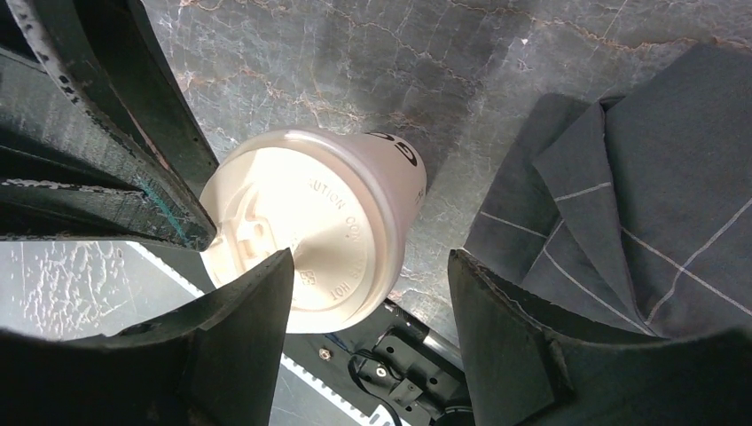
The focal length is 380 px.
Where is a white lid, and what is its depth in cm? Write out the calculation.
Pixel: (280, 203)
Edges: (207, 185), (370, 288)
Span in the image = √((370 - 207)² + (288 - 185)²) = 193 px
Actual span ≈ 7.7 cm
Distance = focal length × actual span / span in the image = 380 × 7.7 / 193 = 15.2 cm
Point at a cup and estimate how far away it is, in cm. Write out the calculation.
Pixel: (314, 191)
Edges: (304, 332), (317, 128)
Span in the image = √((317 - 304)² + (332 - 128)²) = 204 px
Actual span ≈ 8.2 cm
Distance = focal length × actual span / span in the image = 380 × 8.2 / 204 = 15.3 cm
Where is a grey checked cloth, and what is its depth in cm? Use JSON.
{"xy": [612, 226], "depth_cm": 17.0}
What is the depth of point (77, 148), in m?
0.111
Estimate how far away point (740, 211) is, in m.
0.156
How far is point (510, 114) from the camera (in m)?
0.220
